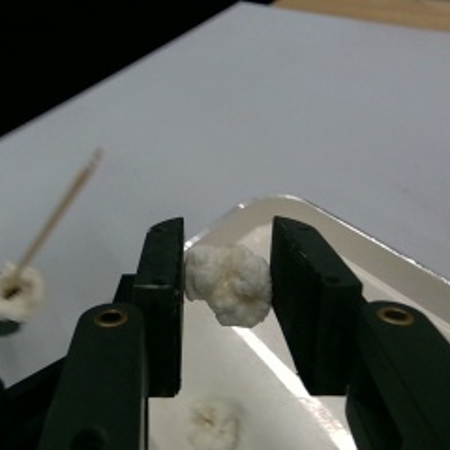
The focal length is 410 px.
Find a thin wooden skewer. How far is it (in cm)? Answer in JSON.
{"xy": [89, 169], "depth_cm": 36.0}
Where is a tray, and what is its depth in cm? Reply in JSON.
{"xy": [237, 366], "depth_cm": 18.9}
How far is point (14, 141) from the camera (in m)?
0.446
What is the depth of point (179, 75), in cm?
44.1
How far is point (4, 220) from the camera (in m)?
0.344
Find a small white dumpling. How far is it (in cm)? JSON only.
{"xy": [12, 297], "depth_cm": 15.8}
